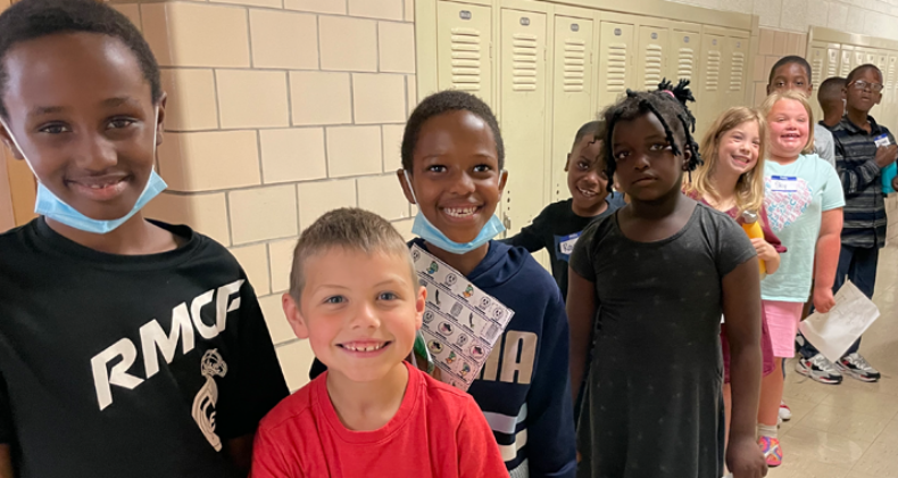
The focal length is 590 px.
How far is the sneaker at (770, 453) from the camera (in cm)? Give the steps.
Opposite edges: (766, 435), (777, 466)
Physical size parallel to the image plane ≈ 14.3 cm
Apparent size = √((777 − 766)² + (466 − 435)²) = 33 px
Depth = focal length × physical size ÷ apparent size = 590 × 14.3 ÷ 33 = 255.7 cm
